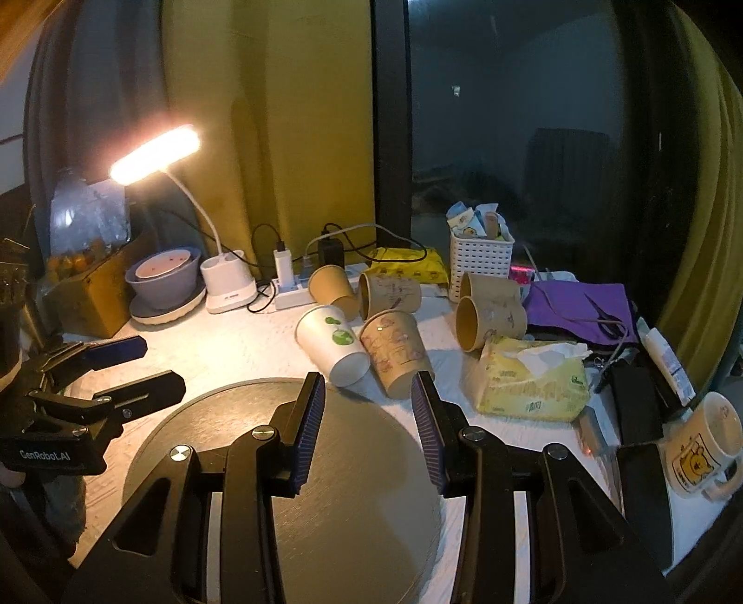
<question>Does moving the yellow tissue pack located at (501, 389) leftward, as the camera sees it, eat into the gap between it and the white paper cup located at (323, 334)? Answer in JSON.</question>
<answer>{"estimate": "yes"}</answer>
<question>Which direction word would guide someone correctly about where the white paper cup is relative to the yellow tissue pack, left or right? Answer in JSON.</question>
<answer>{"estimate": "left"}</answer>
